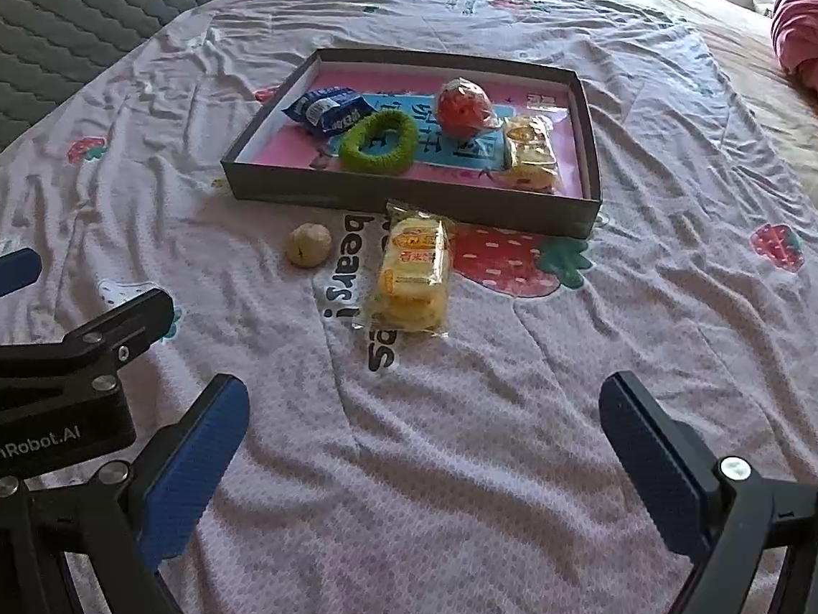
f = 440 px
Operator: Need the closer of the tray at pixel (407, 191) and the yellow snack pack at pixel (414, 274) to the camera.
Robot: yellow snack pack
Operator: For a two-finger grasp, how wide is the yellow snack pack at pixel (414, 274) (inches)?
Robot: 1.6
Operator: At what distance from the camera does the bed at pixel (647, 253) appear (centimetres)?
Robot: 30.2
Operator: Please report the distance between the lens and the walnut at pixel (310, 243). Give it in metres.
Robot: 0.293
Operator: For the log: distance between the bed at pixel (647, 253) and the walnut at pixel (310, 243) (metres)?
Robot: 0.246
